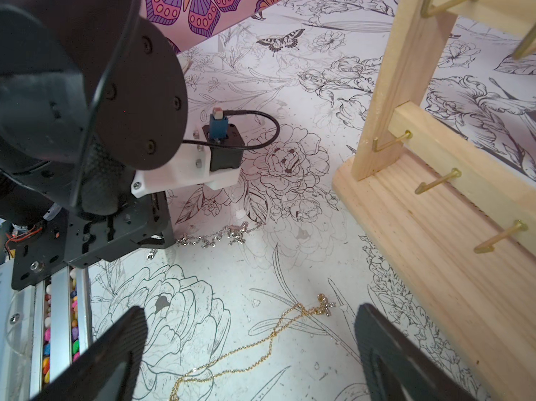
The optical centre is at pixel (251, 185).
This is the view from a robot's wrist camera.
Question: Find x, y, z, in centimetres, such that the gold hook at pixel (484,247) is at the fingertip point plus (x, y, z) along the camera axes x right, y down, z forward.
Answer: [14.7, -1.2, 5.7]

